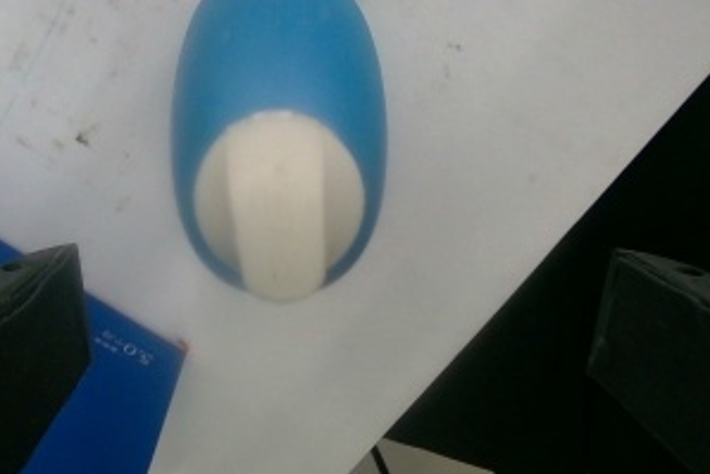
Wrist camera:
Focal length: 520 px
Looking at this photo, what's the depth of the blue bottle in inches?
Answer:
4 inches
